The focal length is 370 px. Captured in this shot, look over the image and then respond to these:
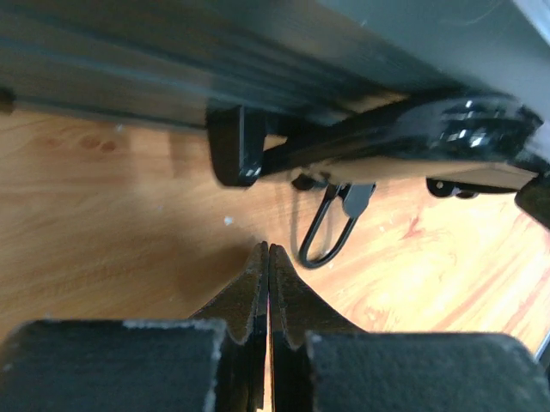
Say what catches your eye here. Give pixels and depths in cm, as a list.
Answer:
- handle [418,137]: 7.2 cm

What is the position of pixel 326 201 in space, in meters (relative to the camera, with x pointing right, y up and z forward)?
(0.023, 0.002, 0.163)

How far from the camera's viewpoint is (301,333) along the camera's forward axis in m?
0.069

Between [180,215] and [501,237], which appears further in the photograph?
[501,237]

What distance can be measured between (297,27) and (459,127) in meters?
0.040

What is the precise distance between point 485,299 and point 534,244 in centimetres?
16.9

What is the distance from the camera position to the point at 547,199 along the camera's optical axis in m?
0.101

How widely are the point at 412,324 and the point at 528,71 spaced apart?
0.188 meters

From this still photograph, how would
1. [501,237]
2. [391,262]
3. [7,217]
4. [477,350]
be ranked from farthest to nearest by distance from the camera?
[501,237]
[391,262]
[7,217]
[477,350]

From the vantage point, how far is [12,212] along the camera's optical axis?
0.319ft

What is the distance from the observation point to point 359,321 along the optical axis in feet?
0.652

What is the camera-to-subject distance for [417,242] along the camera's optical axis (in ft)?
0.796

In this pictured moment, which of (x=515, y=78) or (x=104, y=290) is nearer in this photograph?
(x=515, y=78)

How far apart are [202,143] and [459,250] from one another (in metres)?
0.234

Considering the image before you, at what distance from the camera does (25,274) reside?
9.9 cm

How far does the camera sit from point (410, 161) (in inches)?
3.01

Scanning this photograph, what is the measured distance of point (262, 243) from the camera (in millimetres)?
144

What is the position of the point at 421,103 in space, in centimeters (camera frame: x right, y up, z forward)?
(2.9, 2.0, 7.2)
